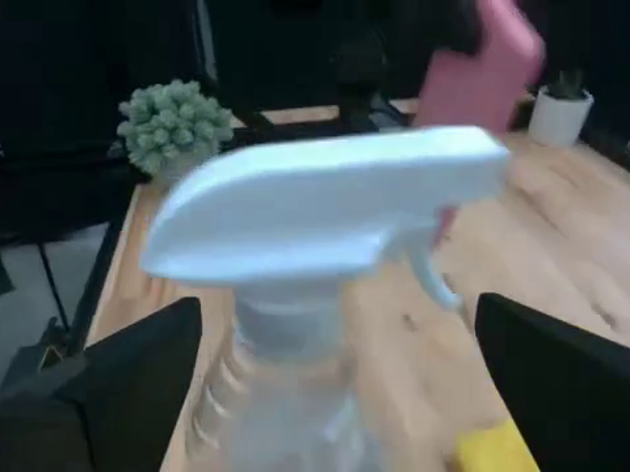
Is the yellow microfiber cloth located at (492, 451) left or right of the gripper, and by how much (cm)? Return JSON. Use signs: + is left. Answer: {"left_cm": -12.2}
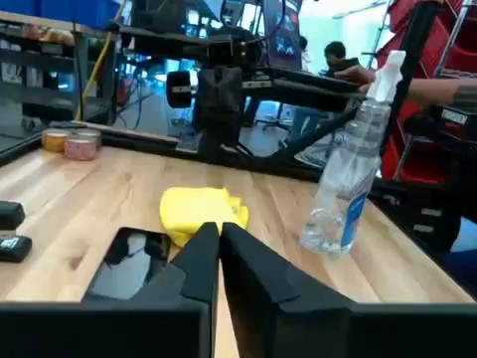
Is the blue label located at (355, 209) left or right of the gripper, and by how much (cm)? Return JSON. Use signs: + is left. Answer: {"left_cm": -20.5}
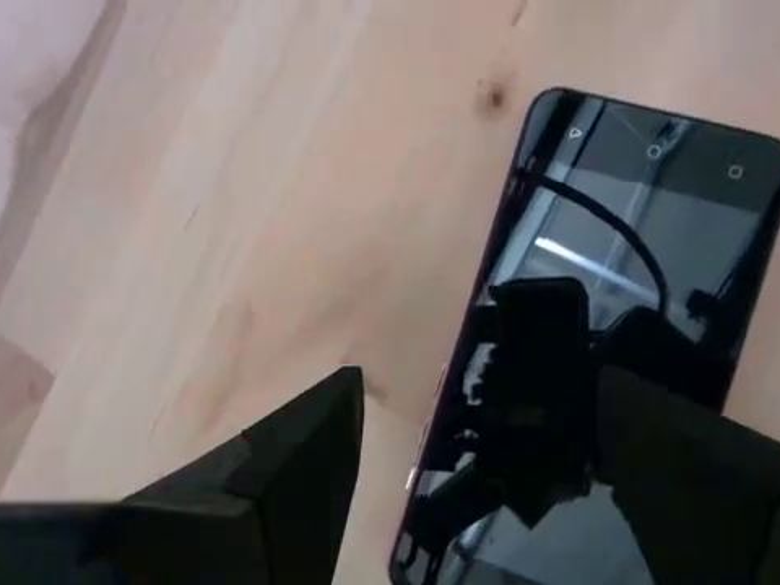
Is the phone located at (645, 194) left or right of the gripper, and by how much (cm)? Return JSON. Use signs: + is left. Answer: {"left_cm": -4.6}
